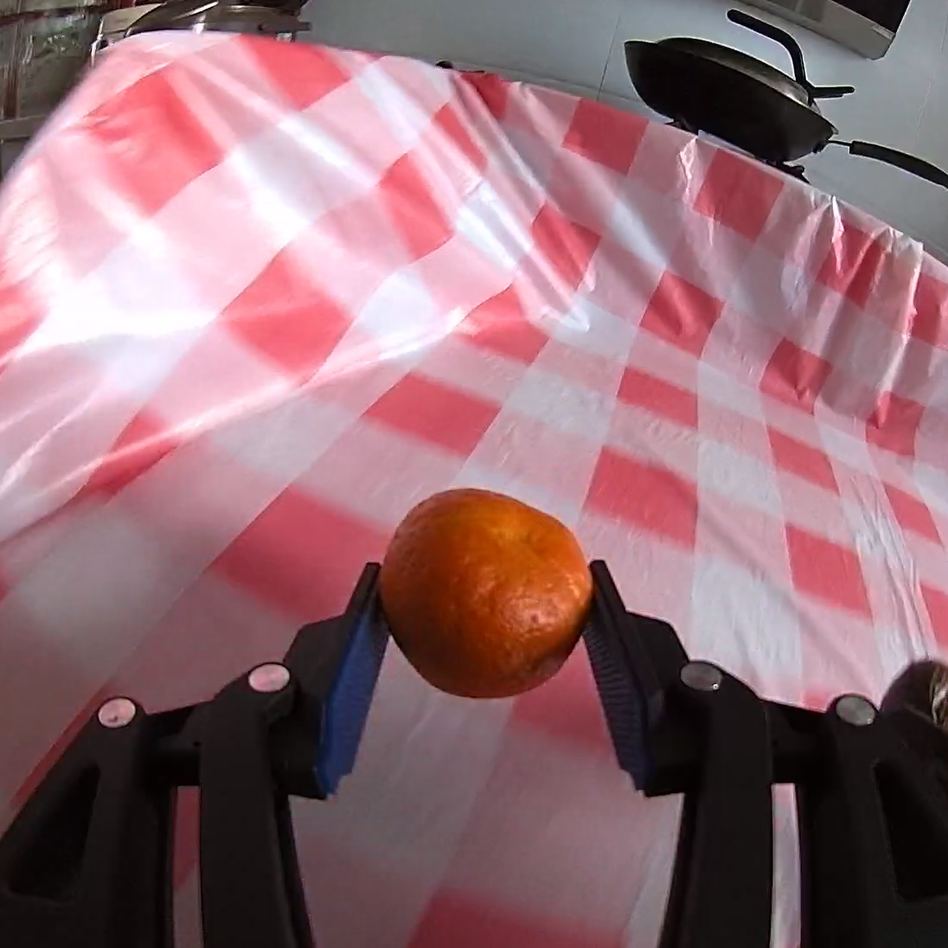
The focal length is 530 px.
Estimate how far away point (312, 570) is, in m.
0.18
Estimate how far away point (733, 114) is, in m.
0.51
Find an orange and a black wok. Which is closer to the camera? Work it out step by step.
Orange: at (483, 580), depth ~ 9.6 cm
Black wok: at (714, 89), depth ~ 48.9 cm
Depths: 9.6 < 48.9
Answer: orange
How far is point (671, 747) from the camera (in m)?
0.07
